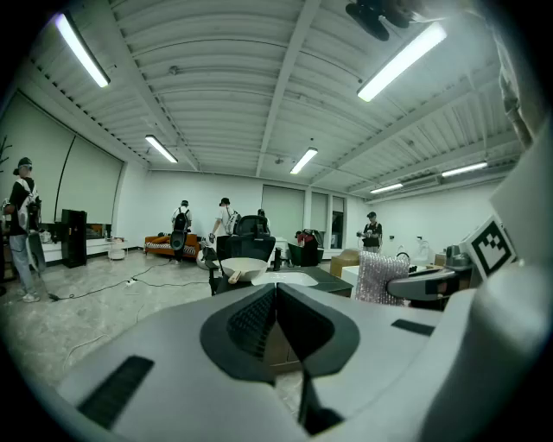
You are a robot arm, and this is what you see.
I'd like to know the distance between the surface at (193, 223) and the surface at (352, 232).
230.0 inches.
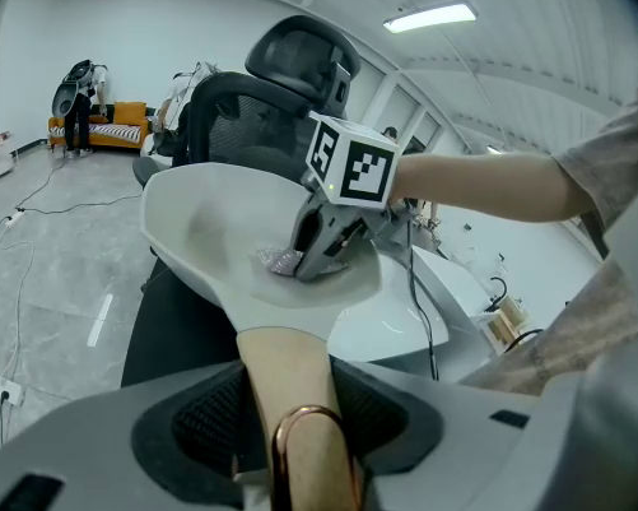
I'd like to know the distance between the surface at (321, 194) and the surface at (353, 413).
8.7 inches.
